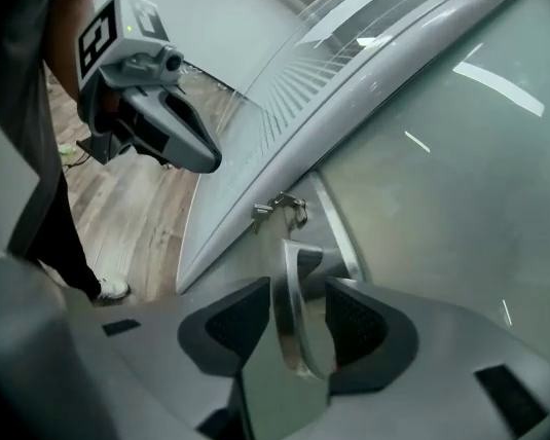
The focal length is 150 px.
(1) The spot at pixel <403, 82>: less than 5 cm from camera? Write 1 for yes and 0 for no.
Solution: 0
(2) whats closer to the camera the spot at pixel <355, 210> or the spot at pixel <378, 232>
Tell me briefly.
Solution: The spot at pixel <378, 232> is closer to the camera.
(3) Can you tell how far the spot at pixel <339, 146> is from the camera in cm? Tell me briefly.
Solution: About 18.8 cm.
(4) Work out how far the spot at pixel <312, 197> is from the camera's viewpoint. (in cm) Tell me briefly.
Solution: I'd estimate 19.2 cm.
(5) please estimate depth for the spot at pixel <355, 142>
(in cm) Tell me briefly.
Solution: I'd estimate 16.9 cm.
(6) Could you tell me how far apart the spot at pixel <339, 146> and the spot at pixel <378, 232> really are in cm? Tell me briefly.
Solution: Around 13.0 cm.
(7) What's the as-the-crow-flies distance from the spot at pixel <355, 142> to the spot at pixel <403, 82> in cm? Tell me briefly.
Solution: ~10.2 cm
(8) How far is the spot at pixel <360, 81> from where the picture was taken in cm? Tell me briefly.
Solution: Approximately 12.2 cm.
